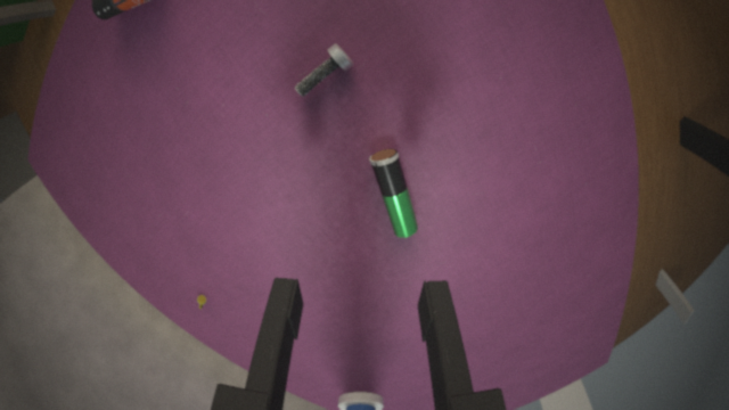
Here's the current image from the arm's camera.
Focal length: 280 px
Report the point-to-point distance between the bolt at (325, 70) and the battery at (394, 191). Reply in plain English. -> They're about 9.8 centimeters apart.
Which is the more faraway one, the battery at (394, 191) or the bolt at (325, 70)? Reply in plain English. -> The battery is further away.
How far does point (596, 303) lie from the point of view of this shot? Reply in plain English. -> 32.8 centimeters from the camera.
I want to know how far point (205, 253) is from the camera. Reply in plain English. -> 26.6 centimeters.
